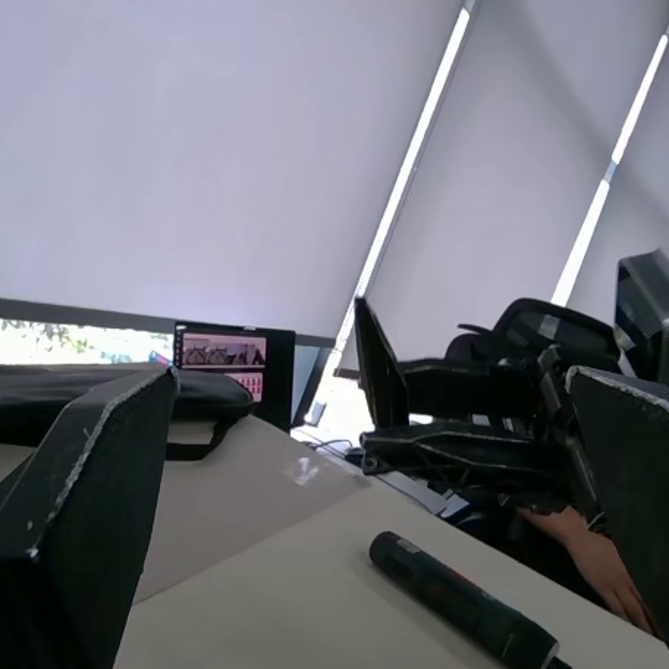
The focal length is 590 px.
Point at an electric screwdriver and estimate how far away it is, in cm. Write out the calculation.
Location: (461, 608)
Edge pixels: (459, 630), (487, 593)
Size in pixels = sqrt((487 - 459)^2 + (630 - 593)^2) = 46 px
Actual size: about 3.7 cm
Distance = focal length * actual size / size in pixels = 590 * 3.7 / 46 = 47.5 cm
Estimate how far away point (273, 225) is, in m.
1.160
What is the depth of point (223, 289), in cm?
110.0
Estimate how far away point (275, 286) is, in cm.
121.8
